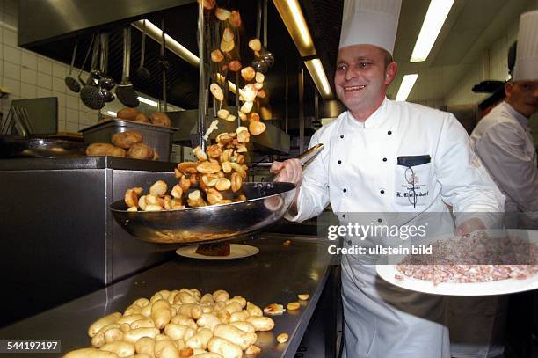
Tell me which of the frying pan at (212,215) and the white plate at (463,288) is more distant from the lens.
The white plate
